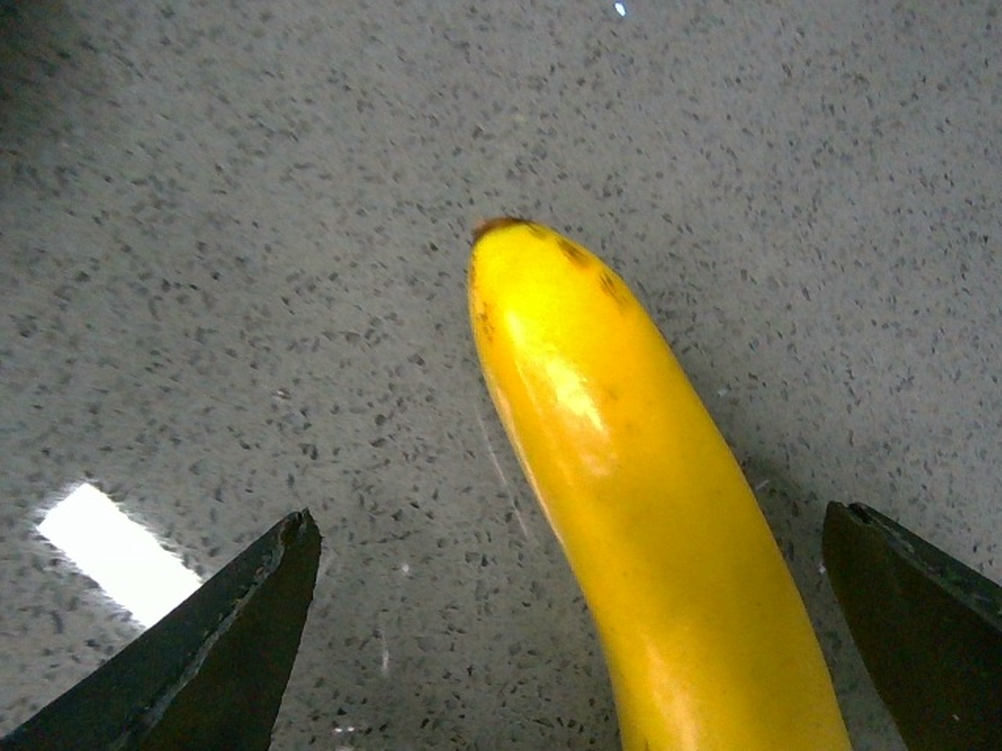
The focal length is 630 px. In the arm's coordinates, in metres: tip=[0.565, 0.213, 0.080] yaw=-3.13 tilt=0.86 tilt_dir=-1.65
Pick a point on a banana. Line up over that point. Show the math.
Banana: at (714, 661)
Spot straight below the gripper: (517, 542)
Error right in the image ~ 0.027 m
Error up in the image ~ -0.021 m
Image right, in the arm's axes = (cos(yaw), sin(yaw)) = (cos(-3.13), sin(-3.13)) = (-1.000, -0.012)
Image up, in the arm's axes = (-sin(yaw), cos(yaw)) = (0.012, -1.000)
Move = error right * image right + error up * image up = 0.027 * (-1.000, -0.012) + (-0.021) * (0.012, -1.000) = (-0.027, 0.021) m
Goal = tip + move = (0.565, 0.213) + (-0.027, 0.021) = (0.538, 0.234) m
Distance to move = sqrt((-0.027)**2 + 0.021**2) = 0.034 m
Lined up to begin with (within 0.02 m)? 0.034 >= 0.02, so no
